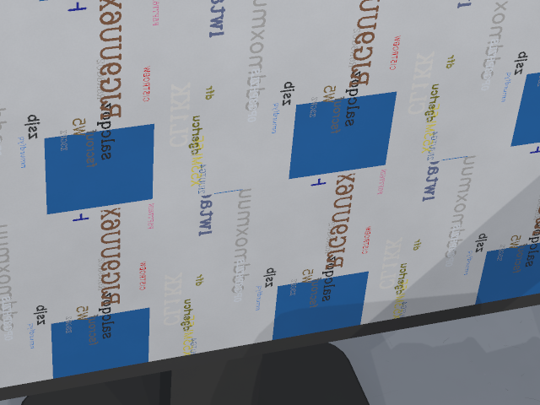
<question>Q: distance between the surface at x=176, y=3 and the surface at x=423, y=195?
A: 44.4 cm
B: 20.3 cm
C: 9.3 cm</question>
<answer>B</answer>
<question>Depth estimate for the surface at x=176, y=3, please.
A: 15.2 cm
B: 7.1 cm
C: 32.3 cm
D: 69.1 cm</question>
<answer>D</answer>
<question>Looking at this photo, would you say the surface at x=115, y=225 is nearer to the camera than the surface at x=247, y=383?
A: Yes
B: No</question>
<answer>A</answer>
